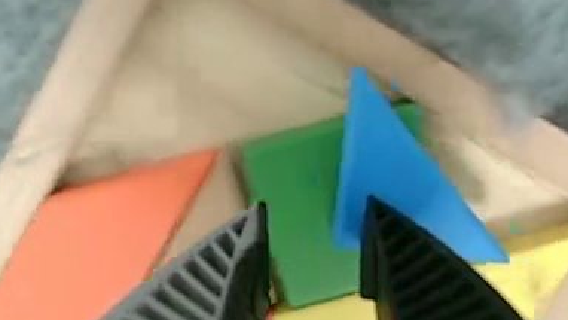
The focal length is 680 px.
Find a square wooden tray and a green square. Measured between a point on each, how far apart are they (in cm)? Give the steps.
Square wooden tray: at (199, 45), depth ≈ 13.2 cm
Green square: at (292, 167), depth ≈ 13.1 cm
Gap in the image plane ≈ 3.0 cm
Depth gap = 13.2 - 13.1 = 0.1 cm
Straight-line distance = sqrt(gap in the image plane^2 + depth gap^2) = sqrt(3.0^2 + 0.1^2) = 3.0 cm
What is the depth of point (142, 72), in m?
0.133
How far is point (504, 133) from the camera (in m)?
0.134
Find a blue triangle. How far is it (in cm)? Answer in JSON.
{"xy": [384, 164], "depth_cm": 12.8}
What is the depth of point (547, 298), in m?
0.140
